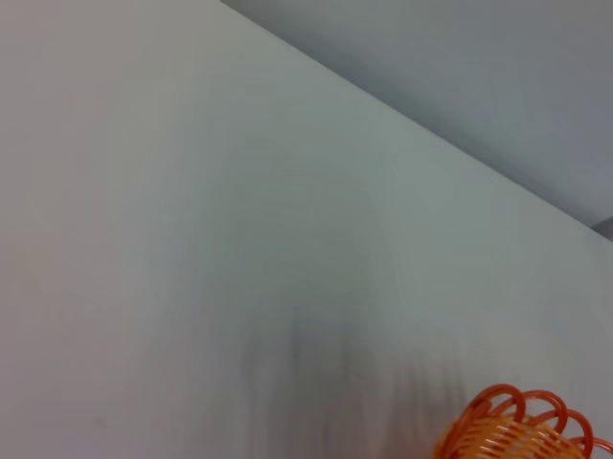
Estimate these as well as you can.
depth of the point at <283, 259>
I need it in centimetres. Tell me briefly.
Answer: Looks like 26.6 centimeters.
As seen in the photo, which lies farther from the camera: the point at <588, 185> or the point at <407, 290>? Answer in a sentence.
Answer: The point at <588, 185>, it's more distant.
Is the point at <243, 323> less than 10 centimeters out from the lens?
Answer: No.
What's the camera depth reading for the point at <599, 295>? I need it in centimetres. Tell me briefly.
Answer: 46.3 centimeters, roughly.
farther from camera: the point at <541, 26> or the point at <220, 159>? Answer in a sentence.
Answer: That's the point at <541, 26>.
